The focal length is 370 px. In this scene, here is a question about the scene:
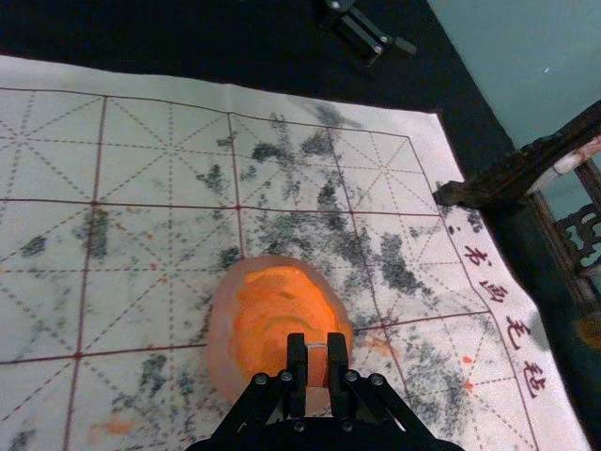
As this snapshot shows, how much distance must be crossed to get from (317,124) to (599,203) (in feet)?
0.78

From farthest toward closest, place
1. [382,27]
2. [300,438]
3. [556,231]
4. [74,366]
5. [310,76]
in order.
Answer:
[382,27] → [310,76] → [556,231] → [74,366] → [300,438]

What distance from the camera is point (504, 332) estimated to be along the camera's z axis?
11.55 inches

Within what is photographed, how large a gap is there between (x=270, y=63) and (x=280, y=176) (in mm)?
147

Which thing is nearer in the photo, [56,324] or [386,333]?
[56,324]

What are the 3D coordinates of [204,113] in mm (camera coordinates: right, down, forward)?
(-81, -97, 319)

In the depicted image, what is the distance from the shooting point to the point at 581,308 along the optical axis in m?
0.26

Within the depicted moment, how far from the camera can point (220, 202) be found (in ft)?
0.92

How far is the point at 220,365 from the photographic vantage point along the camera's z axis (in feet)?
0.69

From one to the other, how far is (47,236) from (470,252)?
1.094 ft

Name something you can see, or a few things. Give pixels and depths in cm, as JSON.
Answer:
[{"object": "block", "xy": [318, 364], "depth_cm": 14.9}, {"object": "dish", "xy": [223, 343], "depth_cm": 21.6}]

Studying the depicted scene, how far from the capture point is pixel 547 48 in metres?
0.42

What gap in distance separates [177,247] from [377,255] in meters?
0.16

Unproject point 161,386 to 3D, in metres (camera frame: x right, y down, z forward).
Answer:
(-0.077, 0.091, 0.207)

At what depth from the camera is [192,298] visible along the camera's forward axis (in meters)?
0.24

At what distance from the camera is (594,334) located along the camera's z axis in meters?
0.24

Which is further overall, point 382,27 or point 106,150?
point 382,27

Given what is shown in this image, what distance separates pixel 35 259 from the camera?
218 mm
